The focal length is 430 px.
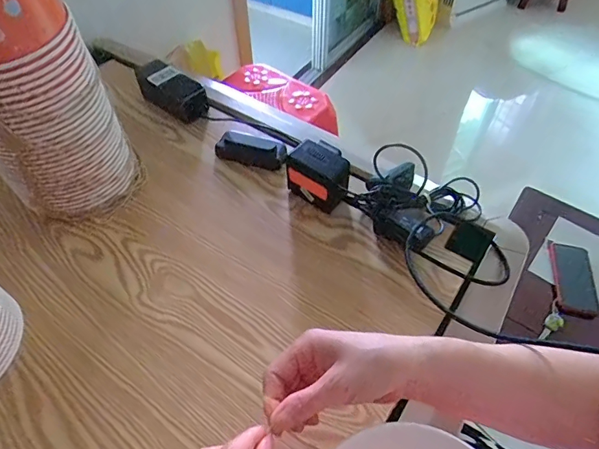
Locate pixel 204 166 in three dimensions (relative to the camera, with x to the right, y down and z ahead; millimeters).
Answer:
(-146, -89, 663)

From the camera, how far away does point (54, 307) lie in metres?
0.516

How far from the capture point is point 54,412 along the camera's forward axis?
444mm

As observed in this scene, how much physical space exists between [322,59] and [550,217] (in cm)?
161.7

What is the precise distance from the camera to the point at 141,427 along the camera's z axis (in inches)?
17.10

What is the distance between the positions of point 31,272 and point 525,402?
1.860 feet

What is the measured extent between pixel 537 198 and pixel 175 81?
2.817 feet

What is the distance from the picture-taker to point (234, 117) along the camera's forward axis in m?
0.751

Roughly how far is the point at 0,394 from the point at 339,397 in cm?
38.1

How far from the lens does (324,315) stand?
0.507m

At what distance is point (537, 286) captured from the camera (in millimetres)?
893

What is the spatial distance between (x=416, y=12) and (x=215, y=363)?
2468mm

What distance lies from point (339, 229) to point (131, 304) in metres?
0.280

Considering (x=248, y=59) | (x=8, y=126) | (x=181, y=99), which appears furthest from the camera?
(x=248, y=59)

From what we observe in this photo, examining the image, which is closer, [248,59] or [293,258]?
[293,258]

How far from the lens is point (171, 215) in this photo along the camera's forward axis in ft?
1.986

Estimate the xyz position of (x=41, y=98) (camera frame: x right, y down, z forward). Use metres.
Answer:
(-0.283, -0.138, 0.473)

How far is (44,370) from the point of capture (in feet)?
1.543

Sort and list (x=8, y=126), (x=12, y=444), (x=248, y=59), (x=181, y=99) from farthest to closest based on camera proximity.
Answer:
(x=248, y=59), (x=181, y=99), (x=8, y=126), (x=12, y=444)

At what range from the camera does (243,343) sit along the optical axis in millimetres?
491

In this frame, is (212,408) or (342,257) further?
(342,257)

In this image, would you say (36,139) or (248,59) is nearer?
(36,139)

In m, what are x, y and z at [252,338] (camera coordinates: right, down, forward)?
(-0.054, 0.131, 0.493)
